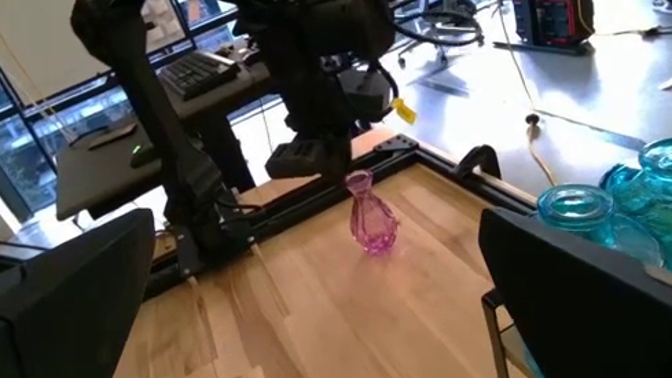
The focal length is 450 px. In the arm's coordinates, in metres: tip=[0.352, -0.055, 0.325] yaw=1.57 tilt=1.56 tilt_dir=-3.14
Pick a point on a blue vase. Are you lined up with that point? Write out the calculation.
Blue vase: pixel (661, 191)
Spot straight below the gripper: below the image
Gap right in the image ≈ 0.149 m
Gap up in the image ≈ 0.096 m
Image right, in the arm's axes = (cos(yaw), sin(yaw)) = (cos(1.57), sin(1.57)) = (0.001, 1.000)
Image up, in the arm's axes = (-sin(yaw), cos(yaw)) = (-1.000, 0.001)
Move = gap right × image right + gap up × image up = 0.149 × (0.001, 1.000) + 0.096 × (-1.000, 0.001) = (-0.096, 0.149) m
New position = tip + move = (0.352, -0.055) + (-0.096, 0.149) = (0.256, 0.094) m
Length of the move = √((-0.096)² + 0.149²) = 0.177 m
Lined up (within 0.02 m)? 0.177 ≥ 0.02, so no
